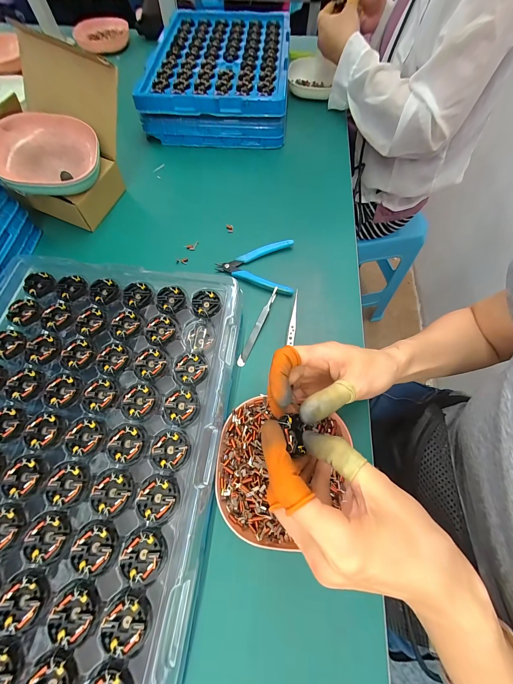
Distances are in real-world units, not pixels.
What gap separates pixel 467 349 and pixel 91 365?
42.3 cm

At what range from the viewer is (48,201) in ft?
1.231

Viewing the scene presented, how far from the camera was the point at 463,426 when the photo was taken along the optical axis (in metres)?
0.267

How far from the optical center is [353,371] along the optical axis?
0.721 feet

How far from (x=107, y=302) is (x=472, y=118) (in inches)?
25.79

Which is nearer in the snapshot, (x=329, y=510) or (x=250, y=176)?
(x=329, y=510)

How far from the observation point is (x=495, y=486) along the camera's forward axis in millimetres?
218

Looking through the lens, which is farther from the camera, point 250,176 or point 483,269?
point 483,269

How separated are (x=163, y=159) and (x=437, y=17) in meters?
0.494

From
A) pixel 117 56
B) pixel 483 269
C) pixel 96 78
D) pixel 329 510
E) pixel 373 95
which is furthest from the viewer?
pixel 483 269

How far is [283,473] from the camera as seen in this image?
16.0 cm

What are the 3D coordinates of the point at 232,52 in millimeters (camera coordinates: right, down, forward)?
(-50, -601, 530)

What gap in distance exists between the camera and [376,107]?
460mm

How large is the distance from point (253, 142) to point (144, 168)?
10.12 inches

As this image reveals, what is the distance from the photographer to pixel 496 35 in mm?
356

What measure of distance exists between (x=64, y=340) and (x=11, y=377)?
58mm

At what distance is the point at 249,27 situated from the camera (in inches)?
22.17

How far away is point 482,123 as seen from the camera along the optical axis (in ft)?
1.595

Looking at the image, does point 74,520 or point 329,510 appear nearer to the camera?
point 329,510

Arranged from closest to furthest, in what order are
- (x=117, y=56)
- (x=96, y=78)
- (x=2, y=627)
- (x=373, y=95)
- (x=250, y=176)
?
(x=2, y=627) → (x=96, y=78) → (x=373, y=95) → (x=250, y=176) → (x=117, y=56)

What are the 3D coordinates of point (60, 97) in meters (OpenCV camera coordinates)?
(-0.319, -0.399, 0.412)

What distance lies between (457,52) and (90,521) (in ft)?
2.342

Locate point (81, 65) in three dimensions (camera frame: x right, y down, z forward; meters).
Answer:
(-0.251, -0.396, 0.363)
